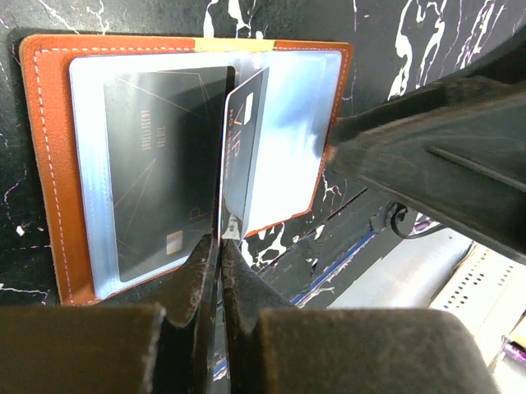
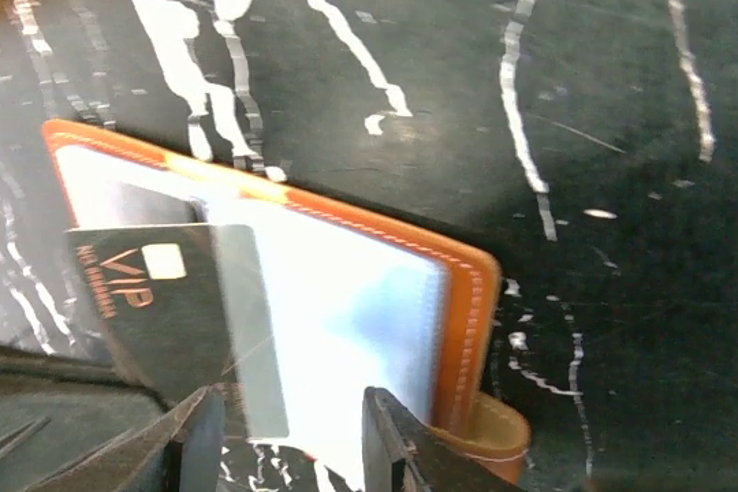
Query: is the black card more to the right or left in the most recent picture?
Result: left
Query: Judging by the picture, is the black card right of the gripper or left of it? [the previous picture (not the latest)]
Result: left
